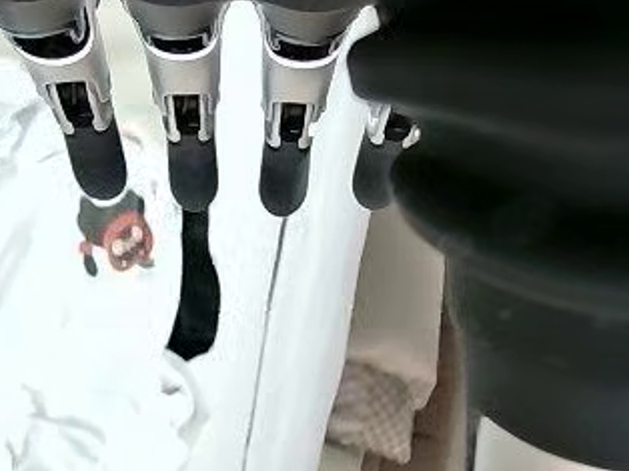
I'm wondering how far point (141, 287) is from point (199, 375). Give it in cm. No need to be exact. 21 cm.
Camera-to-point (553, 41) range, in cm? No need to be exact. 6 cm.
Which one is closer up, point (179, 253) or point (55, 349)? Point (55, 349).
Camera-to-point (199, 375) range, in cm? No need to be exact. 73 cm.
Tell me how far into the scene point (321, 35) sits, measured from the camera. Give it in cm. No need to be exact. 13 cm.
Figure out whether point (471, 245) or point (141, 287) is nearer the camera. Point (471, 245).
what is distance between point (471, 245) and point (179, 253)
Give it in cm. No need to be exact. 57 cm.
